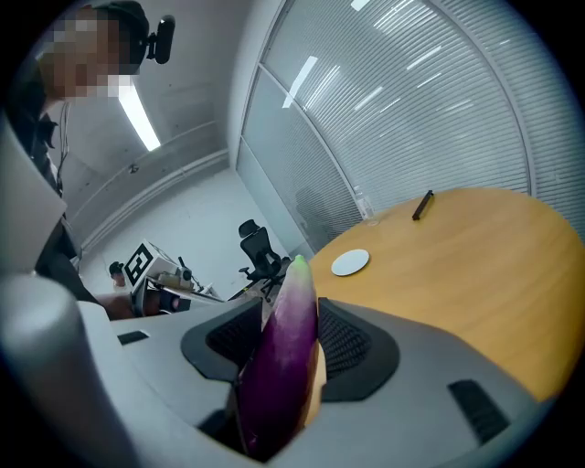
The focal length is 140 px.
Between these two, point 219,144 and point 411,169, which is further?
point 219,144

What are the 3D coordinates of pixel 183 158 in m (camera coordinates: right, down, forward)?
(-2.250, -1.493, 2.201)

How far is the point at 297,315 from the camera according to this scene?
90mm

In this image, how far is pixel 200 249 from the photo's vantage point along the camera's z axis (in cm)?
259.3

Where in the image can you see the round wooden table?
[456,265]

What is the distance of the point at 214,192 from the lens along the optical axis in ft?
9.032

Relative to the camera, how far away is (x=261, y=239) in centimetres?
201.4

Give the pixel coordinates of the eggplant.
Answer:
[282, 361]

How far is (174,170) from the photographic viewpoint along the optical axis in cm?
224.1

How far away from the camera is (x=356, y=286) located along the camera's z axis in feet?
1.246

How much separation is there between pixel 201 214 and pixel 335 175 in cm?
280.5

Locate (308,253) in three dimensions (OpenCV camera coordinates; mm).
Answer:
(257, 370, 2239)

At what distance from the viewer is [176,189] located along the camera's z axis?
97.25 inches

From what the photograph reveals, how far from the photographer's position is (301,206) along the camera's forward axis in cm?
166.0

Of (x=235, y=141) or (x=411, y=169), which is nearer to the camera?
(x=411, y=169)

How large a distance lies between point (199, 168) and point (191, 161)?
328 mm

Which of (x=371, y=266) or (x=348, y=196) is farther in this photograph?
(x=348, y=196)

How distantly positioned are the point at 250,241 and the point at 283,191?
820 millimetres

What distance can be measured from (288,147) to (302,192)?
0.494 meters
